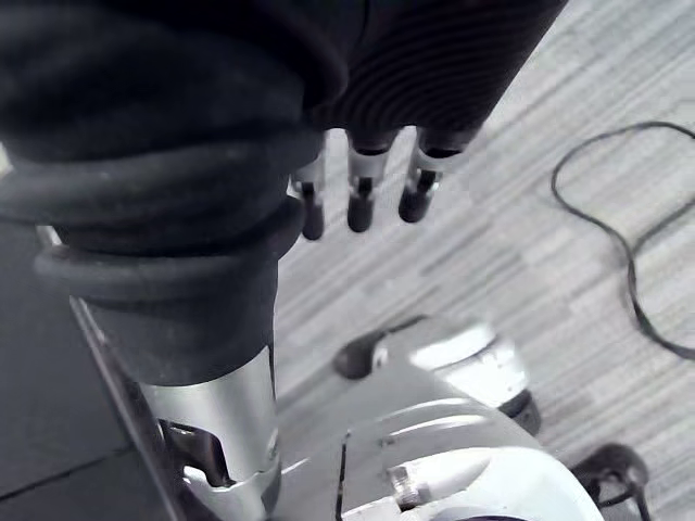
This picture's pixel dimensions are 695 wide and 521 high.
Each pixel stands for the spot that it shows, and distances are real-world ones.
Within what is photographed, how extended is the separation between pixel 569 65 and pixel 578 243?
32.6cm

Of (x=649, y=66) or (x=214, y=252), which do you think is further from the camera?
(x=649, y=66)

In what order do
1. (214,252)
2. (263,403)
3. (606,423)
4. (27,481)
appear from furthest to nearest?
(606,423), (27,481), (263,403), (214,252)

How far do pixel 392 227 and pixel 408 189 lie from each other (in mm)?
488

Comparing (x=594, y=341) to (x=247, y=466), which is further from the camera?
(x=594, y=341)

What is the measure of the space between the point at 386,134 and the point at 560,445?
626mm

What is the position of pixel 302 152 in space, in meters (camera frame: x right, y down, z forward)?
(-0.007, -0.022, 0.061)

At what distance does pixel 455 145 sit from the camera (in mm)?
119

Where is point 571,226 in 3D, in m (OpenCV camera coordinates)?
(0.391, -0.082, 0.555)

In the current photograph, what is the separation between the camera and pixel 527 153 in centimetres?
58.9

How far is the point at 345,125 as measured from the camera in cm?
9.6

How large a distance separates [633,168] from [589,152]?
0.07 meters

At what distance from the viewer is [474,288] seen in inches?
23.14

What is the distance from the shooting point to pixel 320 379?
2.120 feet

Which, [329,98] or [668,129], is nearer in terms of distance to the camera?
[329,98]

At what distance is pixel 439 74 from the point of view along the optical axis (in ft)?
0.25

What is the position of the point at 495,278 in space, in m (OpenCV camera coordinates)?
(0.275, 0.006, 0.580)

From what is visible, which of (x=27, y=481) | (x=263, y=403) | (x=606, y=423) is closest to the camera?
(x=263, y=403)

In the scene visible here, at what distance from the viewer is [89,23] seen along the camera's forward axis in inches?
1.37

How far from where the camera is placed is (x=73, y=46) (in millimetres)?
35

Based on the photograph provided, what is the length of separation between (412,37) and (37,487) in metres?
0.48

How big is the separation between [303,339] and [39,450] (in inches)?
16.10

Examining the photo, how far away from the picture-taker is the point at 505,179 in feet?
1.95
